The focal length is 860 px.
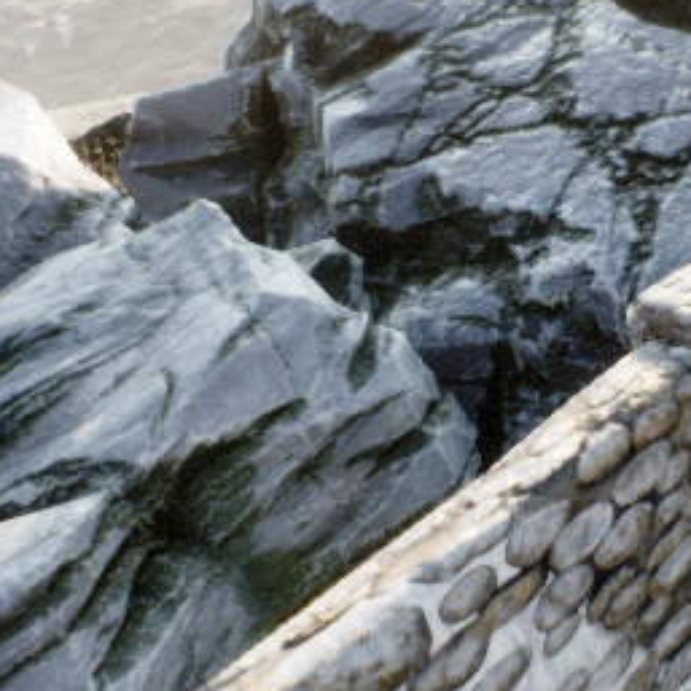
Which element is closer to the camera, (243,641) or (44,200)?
(243,641)

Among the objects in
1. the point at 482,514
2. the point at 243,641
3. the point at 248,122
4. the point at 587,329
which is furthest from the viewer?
the point at 248,122

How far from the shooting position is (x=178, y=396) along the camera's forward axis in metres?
7.35

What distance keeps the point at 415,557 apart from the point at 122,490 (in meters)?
3.69

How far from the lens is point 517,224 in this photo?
8.96 metres

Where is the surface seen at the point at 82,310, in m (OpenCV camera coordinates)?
(-2.42, -0.43, 9.20)

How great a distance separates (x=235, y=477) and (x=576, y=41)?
653 centimetres

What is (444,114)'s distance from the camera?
10409 mm

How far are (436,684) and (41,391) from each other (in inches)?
227

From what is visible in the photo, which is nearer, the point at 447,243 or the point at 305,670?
the point at 305,670

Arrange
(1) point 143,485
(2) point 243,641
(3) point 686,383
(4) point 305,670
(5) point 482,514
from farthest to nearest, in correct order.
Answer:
(2) point 243,641
(1) point 143,485
(3) point 686,383
(5) point 482,514
(4) point 305,670

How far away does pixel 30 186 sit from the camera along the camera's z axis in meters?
12.1

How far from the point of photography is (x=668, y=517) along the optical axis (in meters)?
4.19

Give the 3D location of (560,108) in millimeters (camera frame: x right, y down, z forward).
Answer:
(2446, -2718, 9392)

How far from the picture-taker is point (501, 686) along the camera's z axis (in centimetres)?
380

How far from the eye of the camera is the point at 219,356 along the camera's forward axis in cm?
760

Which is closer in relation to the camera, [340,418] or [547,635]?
[547,635]

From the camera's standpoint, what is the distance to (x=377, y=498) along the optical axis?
26.7ft

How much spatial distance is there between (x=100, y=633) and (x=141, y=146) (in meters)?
10.9

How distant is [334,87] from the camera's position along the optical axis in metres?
12.4

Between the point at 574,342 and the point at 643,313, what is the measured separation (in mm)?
3933

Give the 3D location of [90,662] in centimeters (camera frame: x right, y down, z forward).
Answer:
(-148, 190, 633)

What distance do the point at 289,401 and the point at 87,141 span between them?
10.3 meters
